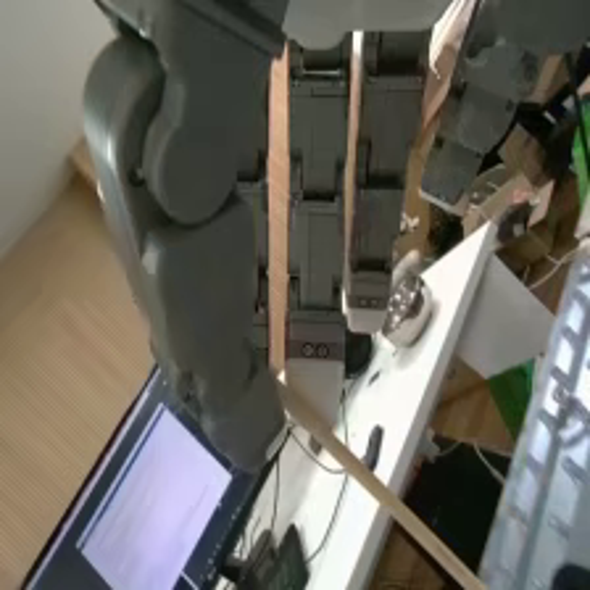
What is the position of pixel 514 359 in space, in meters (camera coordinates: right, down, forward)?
(0.380, 0.088, 0.631)

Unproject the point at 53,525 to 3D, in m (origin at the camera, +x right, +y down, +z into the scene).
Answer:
(-1.443, 1.032, 2.110)

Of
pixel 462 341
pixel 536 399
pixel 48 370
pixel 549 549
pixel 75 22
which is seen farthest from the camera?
pixel 48 370

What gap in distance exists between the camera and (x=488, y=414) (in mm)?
1603

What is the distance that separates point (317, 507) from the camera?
0.688 metres

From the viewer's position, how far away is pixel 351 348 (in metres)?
0.866

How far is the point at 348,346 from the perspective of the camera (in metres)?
0.869

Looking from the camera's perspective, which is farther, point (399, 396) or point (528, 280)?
point (528, 280)

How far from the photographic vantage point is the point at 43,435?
2199 millimetres

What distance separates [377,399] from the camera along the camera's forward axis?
0.698 meters

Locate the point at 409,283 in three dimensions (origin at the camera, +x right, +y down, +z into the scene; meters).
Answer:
(0.218, -0.015, 0.709)

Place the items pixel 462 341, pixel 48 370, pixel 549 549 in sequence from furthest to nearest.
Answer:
pixel 48 370 > pixel 462 341 > pixel 549 549

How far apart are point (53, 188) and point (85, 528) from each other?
7.188 feet

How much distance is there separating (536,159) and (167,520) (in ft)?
7.361

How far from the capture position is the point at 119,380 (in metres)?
2.382

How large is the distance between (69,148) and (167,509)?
2.119 m

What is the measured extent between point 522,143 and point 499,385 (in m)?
1.442

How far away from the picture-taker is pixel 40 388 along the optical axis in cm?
225.9

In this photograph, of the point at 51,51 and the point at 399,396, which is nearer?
the point at 399,396

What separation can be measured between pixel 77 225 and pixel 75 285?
0.335m

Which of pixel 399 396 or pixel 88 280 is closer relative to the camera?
pixel 399 396

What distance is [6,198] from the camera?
203.0 cm

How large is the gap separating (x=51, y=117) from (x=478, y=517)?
2292 millimetres
